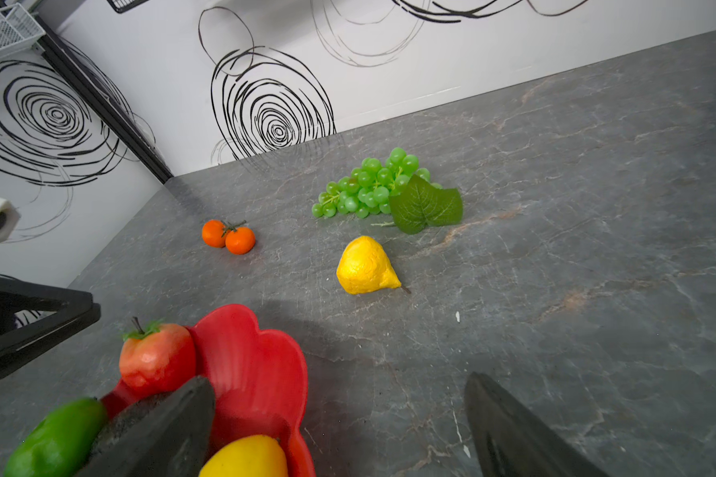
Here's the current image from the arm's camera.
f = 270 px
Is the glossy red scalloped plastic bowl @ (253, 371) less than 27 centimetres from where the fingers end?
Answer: Yes.
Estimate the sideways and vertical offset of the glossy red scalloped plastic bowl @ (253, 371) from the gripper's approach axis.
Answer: Left by 7.7 centimetres, then down by 13.5 centimetres.
